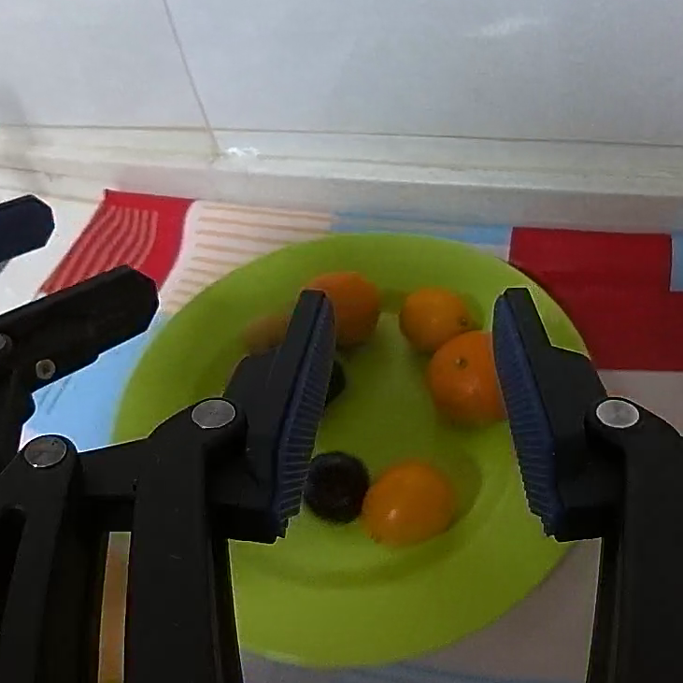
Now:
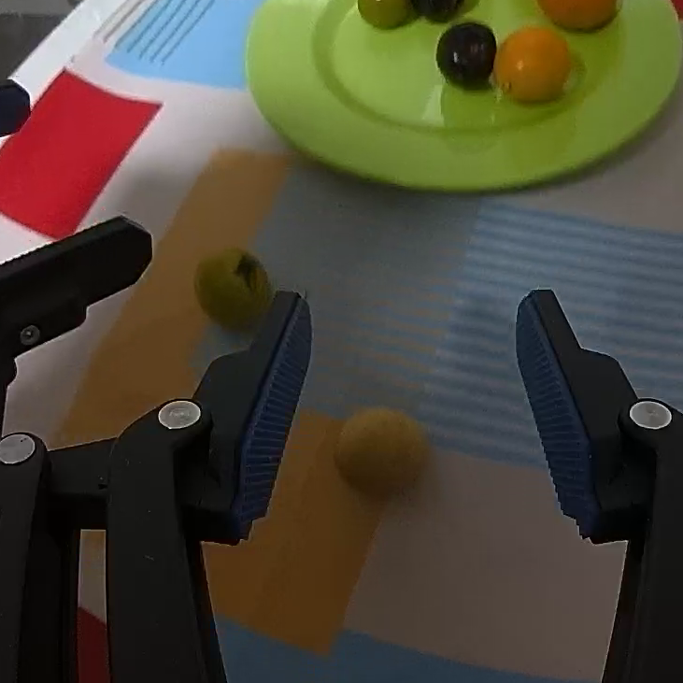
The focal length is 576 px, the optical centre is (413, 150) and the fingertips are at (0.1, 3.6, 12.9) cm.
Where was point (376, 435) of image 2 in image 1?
out of view
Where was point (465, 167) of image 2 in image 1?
[331, 633]
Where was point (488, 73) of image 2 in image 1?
[357, 516]
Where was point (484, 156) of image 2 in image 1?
[353, 617]
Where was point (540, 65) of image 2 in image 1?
[416, 515]
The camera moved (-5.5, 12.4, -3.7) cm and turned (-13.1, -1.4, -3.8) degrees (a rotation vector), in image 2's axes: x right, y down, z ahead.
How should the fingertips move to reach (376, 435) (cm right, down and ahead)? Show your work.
In image 1: out of view, so can't triangulate
Depth ≈ 15.2 cm
Right of the camera ≈ -1.1 cm
Down from the camera ≈ 8.3 cm
Offset = (right, down, depth) - fingertips = (-1.1, 8.3, 15.2) - (0.1, 3.6, 12.9) = (-1.2, 4.7, 2.3) cm
Would closing now pinch that exact spot? no
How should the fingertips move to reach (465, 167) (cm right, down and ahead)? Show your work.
In image 1: (331, 633)
Lens distortion: too large to triangulate
Depth ≈ 22.0 cm
Right of the camera = (x - centre x) × depth / focal length = (465 - 413) × 22.0 / 576 = 2.0 cm
Down from the camera = (y - centre y) × depth / focal length = (167 - 150) × 22.0 / 576 = 0.6 cm
Offset = (right, down, depth) - fingertips = (2.0, 0.6, 22.0) - (0.1, 3.6, 12.9) = (1.9, -3.0, 9.1) cm
Would closing now pinch that exact spot? no
